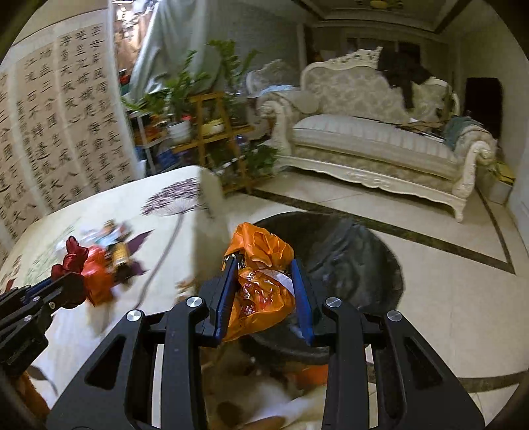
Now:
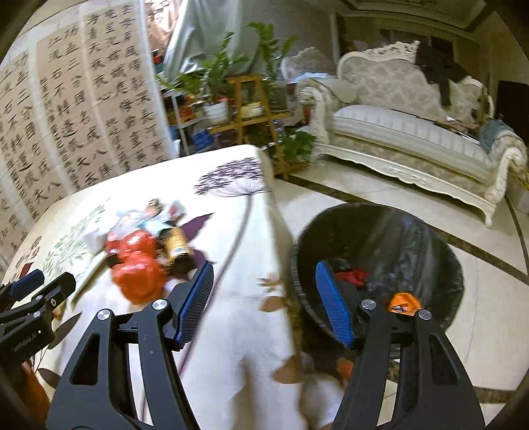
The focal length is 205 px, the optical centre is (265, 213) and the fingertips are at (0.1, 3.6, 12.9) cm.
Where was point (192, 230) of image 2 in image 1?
[135, 245]
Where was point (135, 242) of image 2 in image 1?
[89, 255]
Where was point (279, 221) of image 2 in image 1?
[211, 233]
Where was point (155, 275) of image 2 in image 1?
[102, 280]
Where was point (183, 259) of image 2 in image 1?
[123, 267]
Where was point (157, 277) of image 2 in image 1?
[103, 281]
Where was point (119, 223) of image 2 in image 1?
[80, 241]
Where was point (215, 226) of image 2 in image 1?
[152, 240]
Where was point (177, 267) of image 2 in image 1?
[120, 274]
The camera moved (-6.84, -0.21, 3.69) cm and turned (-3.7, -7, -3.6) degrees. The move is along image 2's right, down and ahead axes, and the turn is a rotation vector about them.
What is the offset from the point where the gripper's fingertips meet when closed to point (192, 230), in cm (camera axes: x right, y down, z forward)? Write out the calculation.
In image 1: (135, 245)
Lens distortion: too large to triangulate
Depth ~ 23.2 cm
Right of the camera ~ -8.7 cm
Down from the camera ~ 2.0 cm
From the fingertips = (right, down, depth) - fingertips = (-8.7, 2.0, 23.2) - (0.1, 3.6, 12.9) = (-8.8, -1.6, 10.3) cm
Between the fingers? no
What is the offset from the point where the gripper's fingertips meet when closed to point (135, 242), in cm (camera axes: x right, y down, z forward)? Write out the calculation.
In image 1: (89, 255)
Lens distortion: too large to triangulate
Depth ~ 17.4 cm
Right of the camera ~ -13.1 cm
Down from the camera ~ 2.9 cm
From the fingertips = (right, down, depth) - fingertips = (-13.1, 2.9, 17.4) - (0.1, 3.6, 12.9) = (-13.2, -0.7, 4.5) cm
Between the fingers? no
